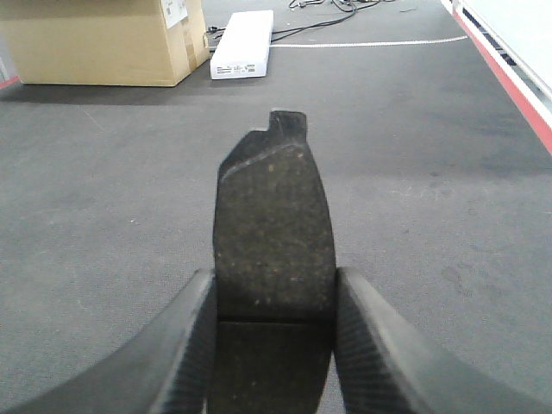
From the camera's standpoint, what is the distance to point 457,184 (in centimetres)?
62.8

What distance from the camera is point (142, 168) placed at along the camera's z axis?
29.58 inches

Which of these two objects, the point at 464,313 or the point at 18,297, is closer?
the point at 464,313

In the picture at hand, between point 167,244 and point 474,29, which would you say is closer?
point 167,244

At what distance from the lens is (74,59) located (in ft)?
3.526

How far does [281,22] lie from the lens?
5.240 ft

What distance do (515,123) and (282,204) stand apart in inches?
31.45

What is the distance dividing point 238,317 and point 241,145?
1.88 inches

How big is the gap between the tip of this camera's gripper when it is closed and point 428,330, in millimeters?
349

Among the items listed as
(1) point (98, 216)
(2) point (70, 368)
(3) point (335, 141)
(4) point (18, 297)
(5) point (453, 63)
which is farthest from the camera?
(5) point (453, 63)

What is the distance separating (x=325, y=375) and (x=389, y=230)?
0.449m

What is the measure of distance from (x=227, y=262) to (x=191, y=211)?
1.715 ft

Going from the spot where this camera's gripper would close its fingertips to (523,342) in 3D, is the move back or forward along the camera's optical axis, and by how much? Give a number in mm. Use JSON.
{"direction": "forward", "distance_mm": 279}

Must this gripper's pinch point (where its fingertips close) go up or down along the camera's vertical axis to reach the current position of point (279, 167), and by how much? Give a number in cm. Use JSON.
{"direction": "up", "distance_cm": 3.7}

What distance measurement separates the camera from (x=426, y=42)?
4.041 feet

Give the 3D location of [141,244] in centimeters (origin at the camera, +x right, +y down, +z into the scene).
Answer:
(-16.5, 6.3, 52.7)

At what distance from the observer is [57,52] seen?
39.25 inches

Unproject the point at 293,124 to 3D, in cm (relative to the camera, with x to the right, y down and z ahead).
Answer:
(0.5, -2.0, 12.4)

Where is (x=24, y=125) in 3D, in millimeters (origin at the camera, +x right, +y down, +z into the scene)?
(-510, -138, 875)

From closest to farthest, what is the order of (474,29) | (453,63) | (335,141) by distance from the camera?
(335,141) < (453,63) < (474,29)

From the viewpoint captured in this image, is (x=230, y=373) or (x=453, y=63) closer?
(x=230, y=373)

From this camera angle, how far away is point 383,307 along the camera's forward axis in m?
0.096

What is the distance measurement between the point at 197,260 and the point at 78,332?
0.156 m

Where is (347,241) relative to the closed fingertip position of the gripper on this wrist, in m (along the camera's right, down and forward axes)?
(0.091, 0.032, 0.416)

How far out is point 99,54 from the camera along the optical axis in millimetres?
1072

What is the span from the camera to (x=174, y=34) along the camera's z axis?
1051 mm

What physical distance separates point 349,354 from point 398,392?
0.035 meters
